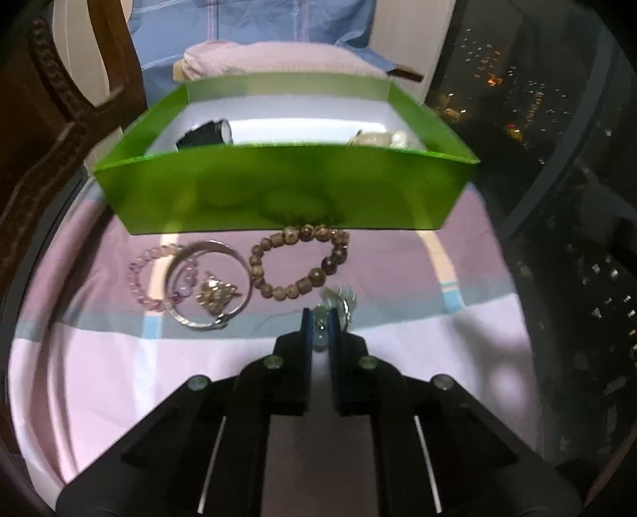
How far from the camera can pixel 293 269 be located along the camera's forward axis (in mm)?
162

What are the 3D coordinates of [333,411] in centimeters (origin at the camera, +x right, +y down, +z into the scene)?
(0.8, 8.6, 11.1)

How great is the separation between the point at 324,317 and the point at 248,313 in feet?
0.156

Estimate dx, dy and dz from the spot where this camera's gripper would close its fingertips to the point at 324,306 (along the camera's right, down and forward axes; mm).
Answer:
(4, -3, 13)

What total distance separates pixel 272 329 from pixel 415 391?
91 millimetres

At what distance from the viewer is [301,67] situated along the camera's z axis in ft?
0.895

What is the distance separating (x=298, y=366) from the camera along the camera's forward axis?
80mm

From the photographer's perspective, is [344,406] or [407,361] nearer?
[344,406]

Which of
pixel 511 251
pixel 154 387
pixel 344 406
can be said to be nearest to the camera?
pixel 344 406

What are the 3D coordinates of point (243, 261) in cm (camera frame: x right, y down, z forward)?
(-5.0, 0.6, 15.8)

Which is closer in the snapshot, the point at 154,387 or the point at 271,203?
the point at 154,387

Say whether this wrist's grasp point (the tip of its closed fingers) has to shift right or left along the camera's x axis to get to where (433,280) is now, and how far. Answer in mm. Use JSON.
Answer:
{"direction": "right", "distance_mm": 84}

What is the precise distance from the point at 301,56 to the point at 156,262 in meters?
0.367

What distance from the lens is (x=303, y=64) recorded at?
0.899 ft

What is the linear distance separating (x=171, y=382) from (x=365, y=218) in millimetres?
170

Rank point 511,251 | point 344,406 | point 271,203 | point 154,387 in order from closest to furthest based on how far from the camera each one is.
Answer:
point 344,406 → point 154,387 → point 271,203 → point 511,251

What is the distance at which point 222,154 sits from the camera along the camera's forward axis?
0.122 meters

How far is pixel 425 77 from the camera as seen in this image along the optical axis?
2.760ft

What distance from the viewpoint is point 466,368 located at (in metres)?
0.127

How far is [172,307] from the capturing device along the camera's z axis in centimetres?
13.6

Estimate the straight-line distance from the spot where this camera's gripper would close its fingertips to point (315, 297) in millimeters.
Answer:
23

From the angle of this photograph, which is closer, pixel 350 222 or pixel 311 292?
pixel 311 292

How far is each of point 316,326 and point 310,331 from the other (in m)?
0.025

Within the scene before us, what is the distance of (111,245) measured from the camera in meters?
0.154

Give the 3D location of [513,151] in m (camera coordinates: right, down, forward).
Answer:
(0.656, -0.340, 0.570)

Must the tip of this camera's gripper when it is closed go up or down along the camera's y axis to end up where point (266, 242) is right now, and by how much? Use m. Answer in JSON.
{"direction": "up", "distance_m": 0.041}

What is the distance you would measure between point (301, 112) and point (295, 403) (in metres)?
0.321
